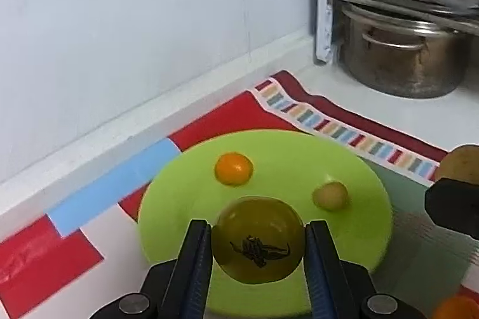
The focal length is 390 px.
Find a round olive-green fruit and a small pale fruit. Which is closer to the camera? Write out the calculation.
Round olive-green fruit: pixel (259, 240), depth ≈ 10.9 cm
Small pale fruit: pixel (330, 195), depth ≈ 33.5 cm
Depths: 10.9 < 33.5
Answer: round olive-green fruit
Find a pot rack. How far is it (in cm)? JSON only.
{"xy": [453, 19], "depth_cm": 41.8}
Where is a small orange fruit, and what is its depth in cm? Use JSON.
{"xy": [232, 169], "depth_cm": 36.6}
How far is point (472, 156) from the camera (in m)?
0.132
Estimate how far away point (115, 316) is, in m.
0.073
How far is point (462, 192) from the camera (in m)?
0.114
